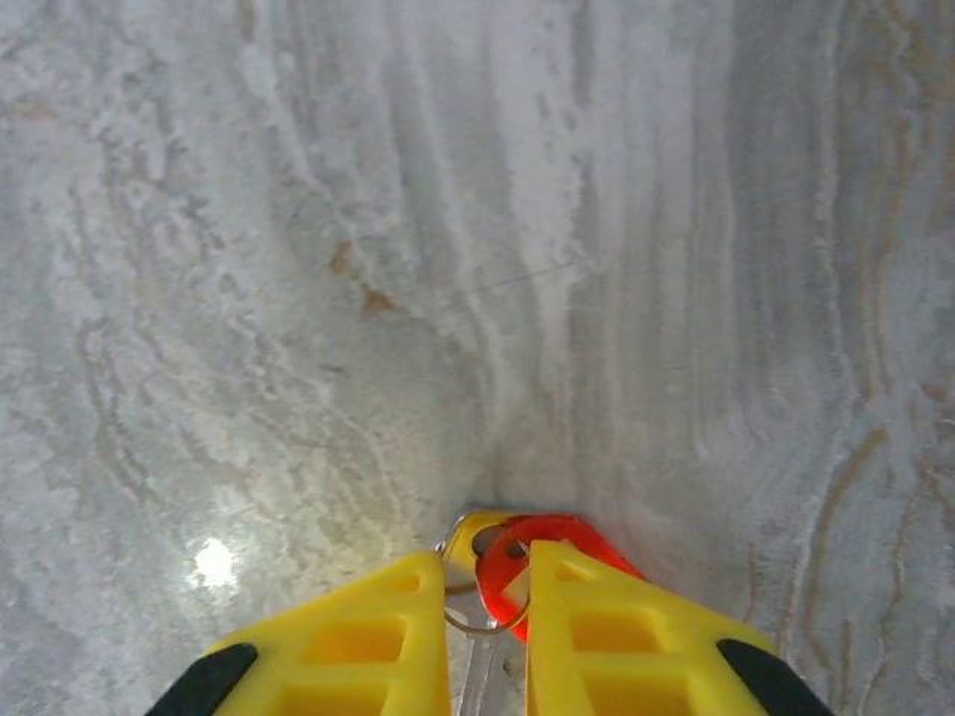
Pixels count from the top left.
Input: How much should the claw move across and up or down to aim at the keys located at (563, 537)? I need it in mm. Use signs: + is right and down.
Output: +13, -5
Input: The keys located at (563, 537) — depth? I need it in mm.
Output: 95
